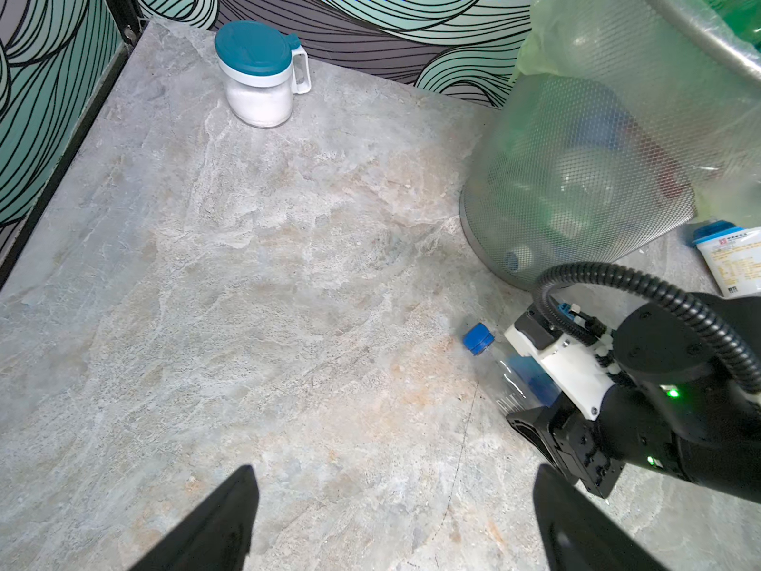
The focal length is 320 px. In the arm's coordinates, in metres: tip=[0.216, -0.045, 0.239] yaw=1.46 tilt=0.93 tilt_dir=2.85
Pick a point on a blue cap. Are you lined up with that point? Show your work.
Blue cap: at (478, 339)
Going straight down, the gripper lands at: (334, 463)
Error right in the picture ~ 0.153 m
Error up in the picture ~ 0.118 m
Picture right, in the arm's axes = (cos(yaw), sin(yaw)) = (cos(1.46), sin(1.46)) = (0.111, 0.994)
Picture up, in the arm's axes = (-sin(yaw), cos(yaw)) = (-0.994, 0.111)
Move = error right * picture right + error up * picture up = 0.153 * (0.111, 0.994) + 0.118 * (-0.994, 0.111) = (-0.100, 0.165) m
Goal = tip + move = (0.216, -0.045) + (-0.100, 0.165) = (0.116, 0.120) m
Length of the move = sqrt((-0.100)**2 + 0.165**2) = 0.193 m
Lined up (within 0.02 m)? 0.193 >= 0.02, so no
